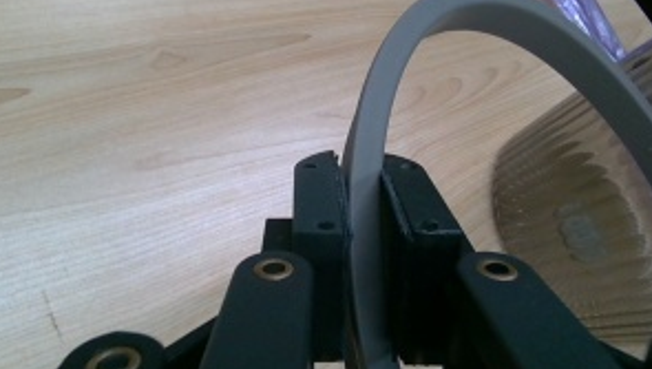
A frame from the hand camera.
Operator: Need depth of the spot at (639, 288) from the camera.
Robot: 10.3 in
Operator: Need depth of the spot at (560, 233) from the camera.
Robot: 11.6 in
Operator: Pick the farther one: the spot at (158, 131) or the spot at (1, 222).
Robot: the spot at (158, 131)
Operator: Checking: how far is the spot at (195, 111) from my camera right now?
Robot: 10.5 in
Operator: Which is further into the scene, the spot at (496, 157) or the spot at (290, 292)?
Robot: the spot at (496, 157)
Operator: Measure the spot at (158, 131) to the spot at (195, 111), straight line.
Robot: 1.0 in
